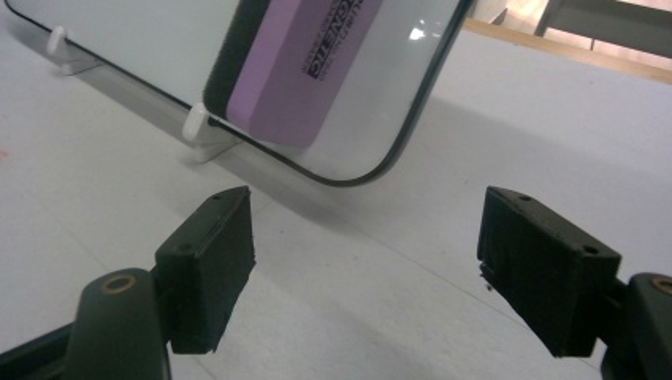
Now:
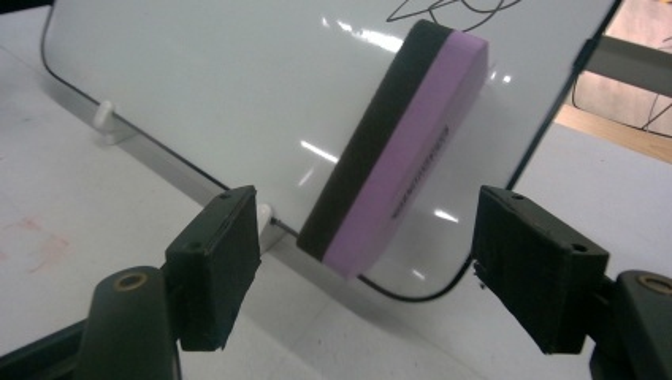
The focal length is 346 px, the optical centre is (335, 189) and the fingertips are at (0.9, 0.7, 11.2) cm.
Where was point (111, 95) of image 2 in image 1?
[64, 21]
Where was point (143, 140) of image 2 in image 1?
[105, 70]
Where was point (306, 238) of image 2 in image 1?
[211, 93]
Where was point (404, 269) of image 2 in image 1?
[338, 152]
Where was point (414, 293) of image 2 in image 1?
[348, 176]
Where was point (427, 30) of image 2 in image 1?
out of view
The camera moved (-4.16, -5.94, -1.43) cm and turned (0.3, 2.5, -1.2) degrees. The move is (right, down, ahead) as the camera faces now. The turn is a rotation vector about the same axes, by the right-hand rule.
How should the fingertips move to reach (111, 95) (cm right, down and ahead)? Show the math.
Match in image 1: (64, 21)
Lens distortion: small
Without the rotation = (64, 21) rotated by (-0.3, -2.5, 1.2) degrees = (43, 11)
Shift in y = 11 - 95 = -84 px
Pixels from centre = 11 - 189 = -178 px
Depth = (focal length * move down - pixels from centre * move ahead) / shift = (346 * (-5.94) - (-178) * (-1.43)) / (-84) = (-2055.24 - 254.54) / (-84) = -2309.78 / (-84) = 27.5 cm
Right of the camera ≈ -17.9 cm
Down from the camera ≈ -7.6 cm
From the fingertips = (right, down, depth) - fingertips = (-17.9, -7.6, 27.5) - (0.9, 0.7, 11.2) = (-18.8, -8.3, 16.3) cm
If I closed now, would that point be between the fingertips? no
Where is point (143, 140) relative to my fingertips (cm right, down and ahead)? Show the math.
Match in image 1: (105, 70)
Lens distortion: small
Without the rotation = (105, 70) rotated by (-0.3, -2.5, 1.2) degrees = (86, 63)
Shift in y = 63 - 140 = -77 px
Pixels from centre = 63 - 189 = -126 px
Depth = (focal length * move down - pixels from centre * move ahead) / shift = (346 * (-5.94) - (-126) * (-1.43)) / (-77) = (-2055.24 - 180.18) / (-77) = -2235.42 / (-77) = 29.0 cm
Right of the camera ≈ -16.2 cm
Down from the camera ≈ -4.2 cm
From the fingertips = (right, down, depth) - fingertips = (-16.2, -4.2, 29.0) - (0.9, 0.7, 11.2) = (-17.1, -4.9, 17.8) cm
If I closed now, would that point be between the fingertips? no
